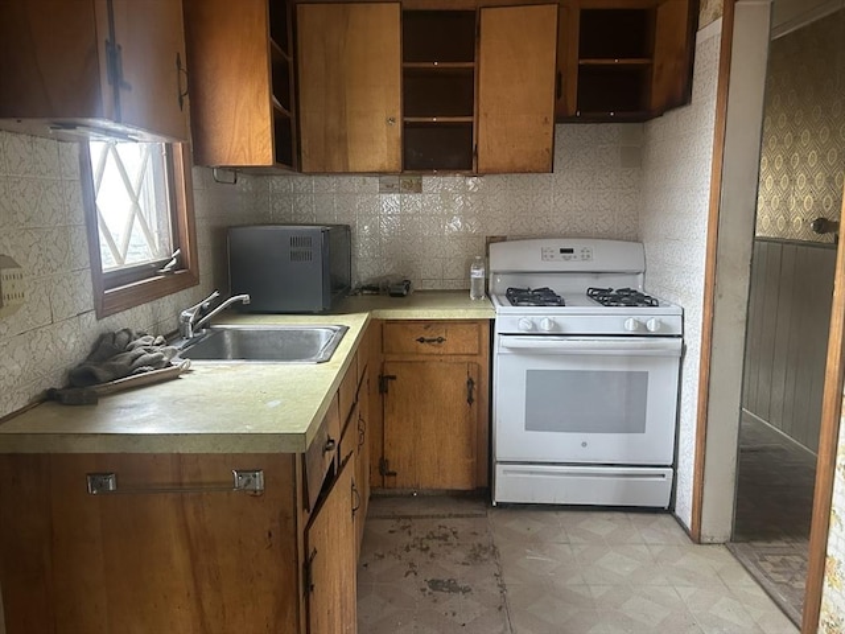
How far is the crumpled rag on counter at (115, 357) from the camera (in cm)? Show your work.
Endpoints: (67, 377), (177, 348)
True size: about 28.4 cm
Size in pixels = sqrt((177 - 67)^2 + (377 - 348)^2) = 114 px
Focal length: about 620 px
Distance = focal length * true size / size in pixels = 620 * 28.4 / 114 = 154.5 cm
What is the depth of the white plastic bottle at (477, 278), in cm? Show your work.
Endpoints: (477, 256), (477, 300)
True size: about 20.9 cm
Size in pixels = 300 - 256 = 44 px
Distance = focal length * true size / size in pixels = 620 * 20.9 / 44 = 294.5 cm
